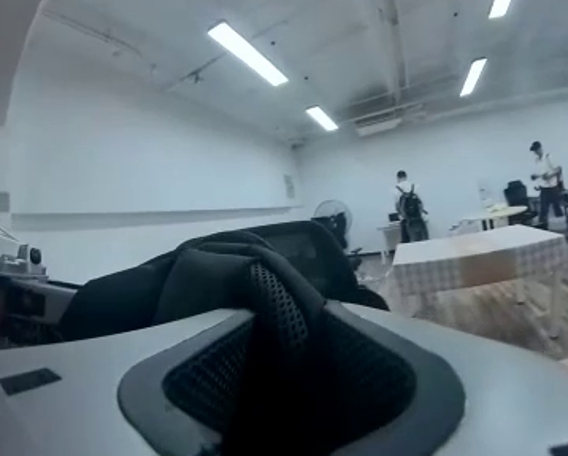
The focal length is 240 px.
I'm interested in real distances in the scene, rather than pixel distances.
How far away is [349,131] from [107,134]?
15.443 feet

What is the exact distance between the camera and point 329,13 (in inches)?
82.94

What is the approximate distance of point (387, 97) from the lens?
4241 mm

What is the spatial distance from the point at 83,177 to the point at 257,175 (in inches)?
120.07

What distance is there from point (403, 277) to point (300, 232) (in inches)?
54.35

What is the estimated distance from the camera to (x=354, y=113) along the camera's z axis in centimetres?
462.6

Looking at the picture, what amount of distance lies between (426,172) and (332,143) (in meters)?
2.20

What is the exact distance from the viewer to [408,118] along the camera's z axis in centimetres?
421.6

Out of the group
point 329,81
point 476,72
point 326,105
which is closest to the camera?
point 476,72

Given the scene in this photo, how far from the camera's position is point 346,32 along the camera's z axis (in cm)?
245.1

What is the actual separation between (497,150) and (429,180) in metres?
1.56

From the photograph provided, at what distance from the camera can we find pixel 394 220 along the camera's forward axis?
4.45 m

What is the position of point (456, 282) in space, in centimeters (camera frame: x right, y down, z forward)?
(112.0, 39.0, 138.4)

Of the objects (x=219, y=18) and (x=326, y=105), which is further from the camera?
(x=326, y=105)

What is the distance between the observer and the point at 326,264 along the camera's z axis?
439mm

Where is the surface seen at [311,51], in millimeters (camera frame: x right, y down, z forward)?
(377, -2434, 2774)

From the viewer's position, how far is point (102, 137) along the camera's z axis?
6.828 ft

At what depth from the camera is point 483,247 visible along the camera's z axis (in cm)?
139.2

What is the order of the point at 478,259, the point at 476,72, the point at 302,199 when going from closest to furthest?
the point at 478,259 → the point at 476,72 → the point at 302,199

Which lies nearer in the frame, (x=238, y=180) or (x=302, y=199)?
(x=238, y=180)

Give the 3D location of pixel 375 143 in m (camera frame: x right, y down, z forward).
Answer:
(2.028, -1.825, 4.869)

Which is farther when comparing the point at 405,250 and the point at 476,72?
the point at 476,72

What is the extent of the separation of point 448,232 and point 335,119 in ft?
11.09
